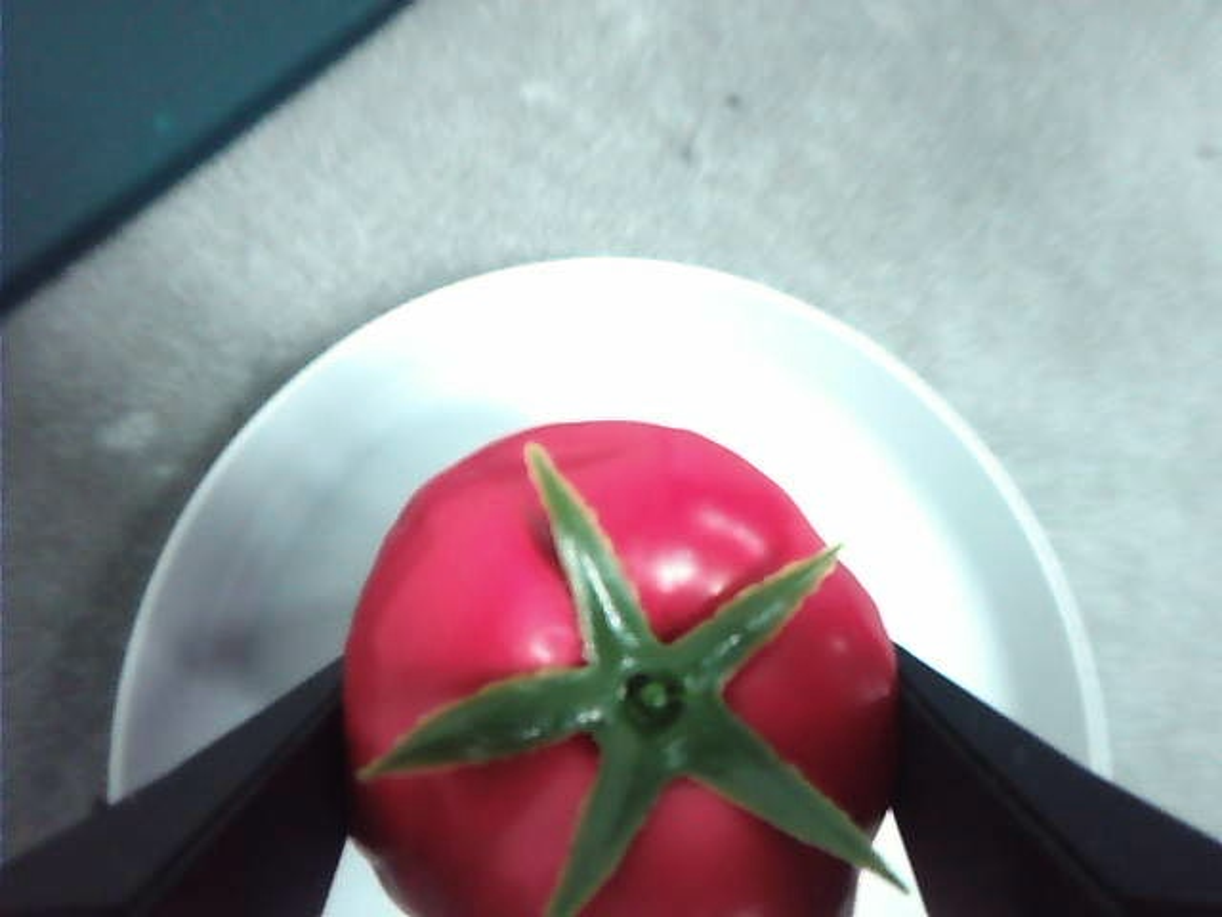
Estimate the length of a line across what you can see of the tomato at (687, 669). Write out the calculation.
True span ≈ 6.9 cm
Edges: (346, 669), (894, 669)
Apparent span = 894 - 346 = 548 px
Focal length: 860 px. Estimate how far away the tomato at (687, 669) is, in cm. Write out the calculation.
Depth = focal length · true span / apparent span = 860 · 6.9 / 548 = 10.8 cm
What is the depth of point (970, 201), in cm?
25.3
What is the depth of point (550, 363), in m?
0.195
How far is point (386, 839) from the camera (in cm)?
10.7
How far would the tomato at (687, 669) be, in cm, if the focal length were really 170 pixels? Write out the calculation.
Depth = focal length · true span / apparent span = 170 · 6.9 / 548 = 2.1 cm
